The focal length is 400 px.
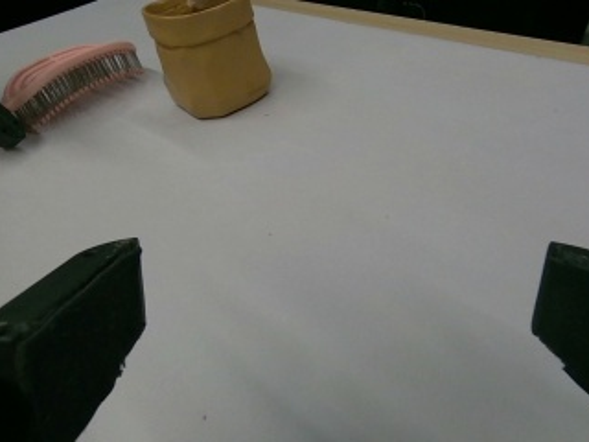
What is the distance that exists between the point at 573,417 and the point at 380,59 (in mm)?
311

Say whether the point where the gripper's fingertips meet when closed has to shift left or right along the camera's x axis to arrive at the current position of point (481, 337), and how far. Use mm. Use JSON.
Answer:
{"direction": "right", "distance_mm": 67}

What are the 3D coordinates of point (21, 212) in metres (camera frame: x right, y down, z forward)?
(-0.176, -0.005, 0.257)

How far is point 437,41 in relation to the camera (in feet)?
1.238

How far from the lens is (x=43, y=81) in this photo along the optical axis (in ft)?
1.053

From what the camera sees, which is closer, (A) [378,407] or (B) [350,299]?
(A) [378,407]

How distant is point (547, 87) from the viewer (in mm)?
298

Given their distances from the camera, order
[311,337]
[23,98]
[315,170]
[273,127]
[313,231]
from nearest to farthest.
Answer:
[311,337] < [313,231] < [315,170] < [273,127] < [23,98]

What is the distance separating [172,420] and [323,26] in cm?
41.3

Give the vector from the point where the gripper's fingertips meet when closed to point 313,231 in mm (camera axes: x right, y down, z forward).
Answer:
(1, -1, 105)

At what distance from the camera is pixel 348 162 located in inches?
10.12

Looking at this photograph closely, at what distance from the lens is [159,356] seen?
17.4 cm

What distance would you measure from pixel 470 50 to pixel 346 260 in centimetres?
26.9

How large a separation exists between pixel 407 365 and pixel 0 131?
0.319 m

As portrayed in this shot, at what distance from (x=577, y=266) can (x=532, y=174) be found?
179 mm

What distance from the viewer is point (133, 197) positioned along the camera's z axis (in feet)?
0.838

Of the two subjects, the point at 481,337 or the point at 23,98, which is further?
the point at 23,98

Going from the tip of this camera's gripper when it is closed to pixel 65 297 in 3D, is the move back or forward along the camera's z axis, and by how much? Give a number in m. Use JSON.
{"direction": "back", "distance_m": 0.050}

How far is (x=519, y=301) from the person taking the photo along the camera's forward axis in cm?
17.2

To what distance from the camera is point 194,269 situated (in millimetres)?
207

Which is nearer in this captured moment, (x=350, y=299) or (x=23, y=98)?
(x=350, y=299)

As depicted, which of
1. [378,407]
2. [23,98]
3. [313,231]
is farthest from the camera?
[23,98]

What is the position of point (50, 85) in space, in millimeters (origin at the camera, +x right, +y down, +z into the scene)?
(-198, -110, 325)

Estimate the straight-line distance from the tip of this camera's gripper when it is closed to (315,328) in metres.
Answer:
0.074

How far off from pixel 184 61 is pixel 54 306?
258 millimetres

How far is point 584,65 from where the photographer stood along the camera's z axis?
0.316 meters

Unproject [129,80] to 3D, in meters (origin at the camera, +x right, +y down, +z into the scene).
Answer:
(-0.159, -0.136, 0.386)
